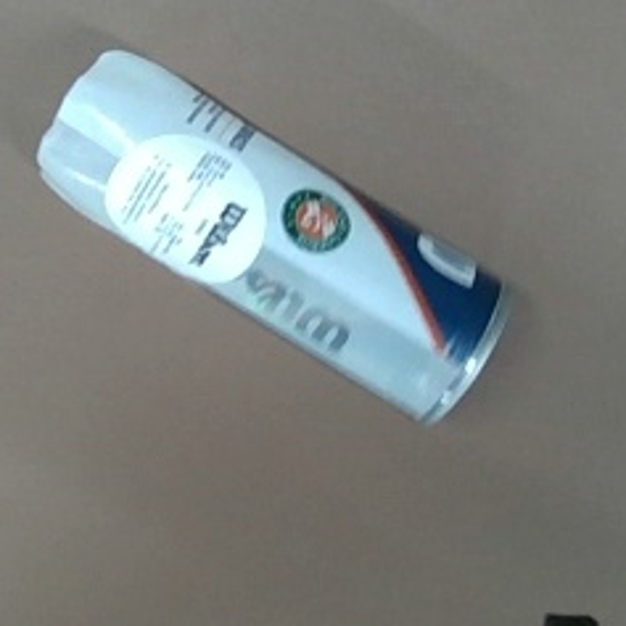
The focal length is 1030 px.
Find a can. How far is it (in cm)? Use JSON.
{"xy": [146, 154], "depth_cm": 43.4}
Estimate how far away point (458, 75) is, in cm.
47.9
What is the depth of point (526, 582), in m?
0.55
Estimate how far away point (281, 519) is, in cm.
55.0
